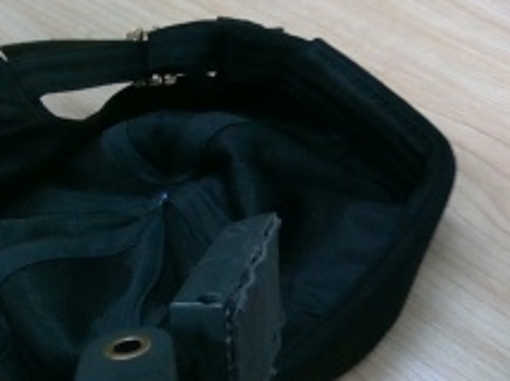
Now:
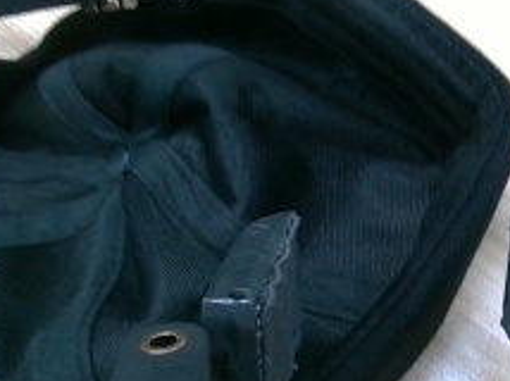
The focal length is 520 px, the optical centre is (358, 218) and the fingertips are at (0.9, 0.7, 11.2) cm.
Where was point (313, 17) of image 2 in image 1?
[309, 95]
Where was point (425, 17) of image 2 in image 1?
[389, 96]
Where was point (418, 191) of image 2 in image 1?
[385, 223]
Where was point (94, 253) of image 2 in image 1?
[138, 263]
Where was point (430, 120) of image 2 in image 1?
[393, 169]
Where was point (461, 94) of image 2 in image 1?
[415, 151]
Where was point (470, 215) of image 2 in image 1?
[413, 233]
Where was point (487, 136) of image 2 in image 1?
[431, 181]
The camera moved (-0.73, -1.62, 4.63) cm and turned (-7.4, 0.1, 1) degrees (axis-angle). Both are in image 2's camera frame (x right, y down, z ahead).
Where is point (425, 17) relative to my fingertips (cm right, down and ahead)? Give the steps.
Match in image 1: (389, 96)
Lens distortion: small
Without the rotation = (389, 96) rotated by (7.4, -0.1, -1) degrees = (386, 22)
Disparity in x = 386 - 425 = -39 px
Pixels from centre = 386 - 358 = 28 px
Depth = (focal length · move right - pixels from centre · move ahead) / disparity = (520 · (-0.73) - 28 · 4.63) / (-39) = (-379.6 - 129.64) / (-39) = -509.24 / (-39) = 13.1 cm
Right of the camera = (x - centre x) · depth / focal length = (425 - 358) · 13.1 / 520 = 1.7 cm
Down from the camera = (y - centre y) · depth / focal length = (17 - 218) · 13.1 / 520 = -5.1 cm
Offset = (right, down, depth) - fingertips = (1.7, -5.1, 13.1) - (0.9, 0.7, 11.2) = (0.8, -5.8, 1.9) cm
Between the fingers? no
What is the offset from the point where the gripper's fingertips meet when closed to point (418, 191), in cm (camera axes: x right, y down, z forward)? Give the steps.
Match in image 1: (385, 223)
Lens distortion: small
Without the rotation = (385, 223) rotated by (7.4, -0.1, -1) degrees = (384, 155)
Disparity in y = 155 - 191 = -36 px
Pixels from centre = 155 - 218 = -63 px
Depth = (focal length · move down - pixels from centre · move ahead) / disparity = (520 · (-1.62) - (-63) · 4.63) / (-36) = (-842.4 - (-291.69)) / (-36) = -550.71 / (-36) = 15.3 cm
Right of the camera = (x - centre x) · depth / focal length = (418 - 358) · 15.3 / 520 = 1.8 cm
Down from the camera = (y - centre y) · depth / focal length = (191 - 218) · 15.3 / 520 = -0.8 cm
Offset = (right, down, depth) - fingertips = (1.8, -0.8, 15.3) - (0.9, 0.7, 11.2) = (0.9, -1.5, 4.1) cm
Between the fingers? no
